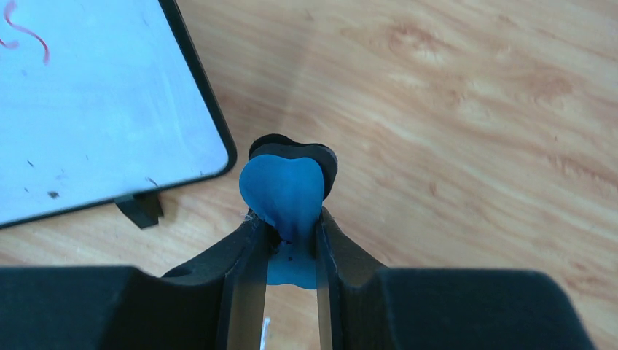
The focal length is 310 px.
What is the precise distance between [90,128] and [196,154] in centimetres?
5.7

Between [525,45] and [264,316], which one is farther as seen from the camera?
[525,45]

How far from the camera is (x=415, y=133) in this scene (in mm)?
244

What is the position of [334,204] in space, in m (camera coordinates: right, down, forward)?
(0.021, 0.023, 0.236)

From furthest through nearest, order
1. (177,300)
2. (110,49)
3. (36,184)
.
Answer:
(36,184) → (110,49) → (177,300)

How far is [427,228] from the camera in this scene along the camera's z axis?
23.5 cm

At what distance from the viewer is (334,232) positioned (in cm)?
10.9

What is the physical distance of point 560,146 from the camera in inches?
9.69

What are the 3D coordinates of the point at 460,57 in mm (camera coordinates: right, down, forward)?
(126, -95, 254)

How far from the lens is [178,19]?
139 millimetres

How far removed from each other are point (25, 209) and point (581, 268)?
1.281 ft

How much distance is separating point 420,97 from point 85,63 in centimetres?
22.0

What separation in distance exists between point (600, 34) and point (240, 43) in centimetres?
29.7

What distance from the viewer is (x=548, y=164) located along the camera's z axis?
244 mm

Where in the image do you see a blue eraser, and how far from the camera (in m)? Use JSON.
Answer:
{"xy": [283, 191], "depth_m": 0.114}

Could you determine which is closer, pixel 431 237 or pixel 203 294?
pixel 203 294

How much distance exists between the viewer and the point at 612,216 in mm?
239

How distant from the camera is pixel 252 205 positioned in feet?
0.39
